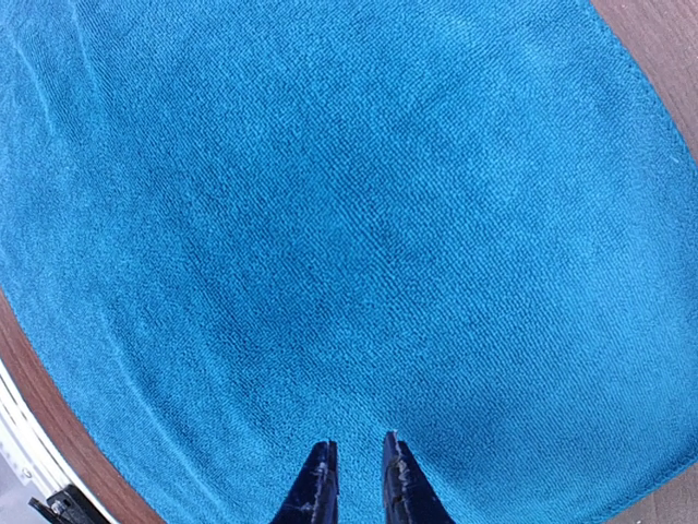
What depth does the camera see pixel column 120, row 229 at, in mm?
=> approx. 120 mm
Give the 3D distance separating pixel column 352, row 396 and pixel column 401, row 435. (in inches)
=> approx. 0.9 in
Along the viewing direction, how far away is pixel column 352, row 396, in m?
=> approx. 0.115 m
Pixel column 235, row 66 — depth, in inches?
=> approx. 4.0 in
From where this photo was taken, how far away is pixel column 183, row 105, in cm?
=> approx. 10.8 cm
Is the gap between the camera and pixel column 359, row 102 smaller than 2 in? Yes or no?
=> no
